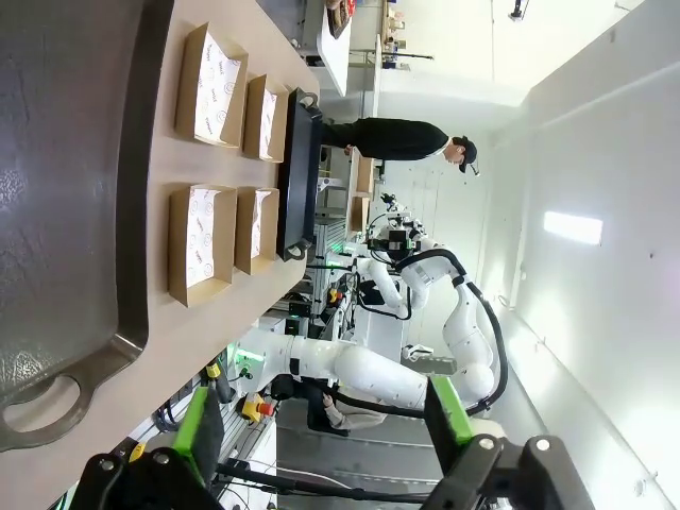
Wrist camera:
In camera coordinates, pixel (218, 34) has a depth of 0.44m.
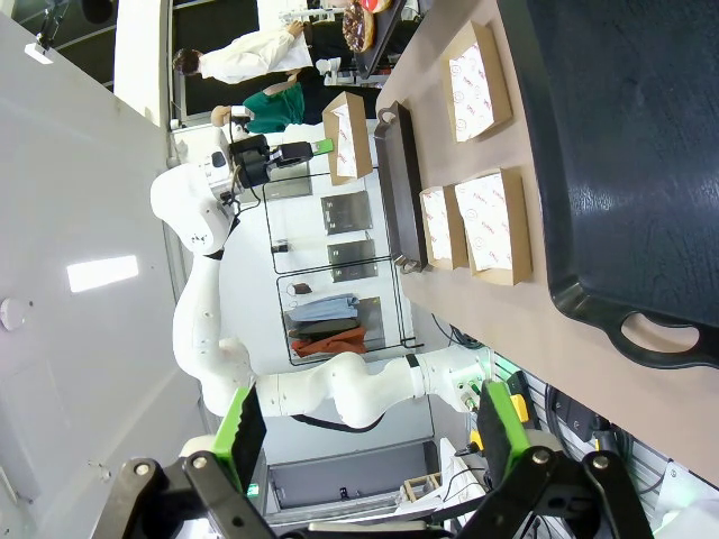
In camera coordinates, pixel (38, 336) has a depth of 1.69m.
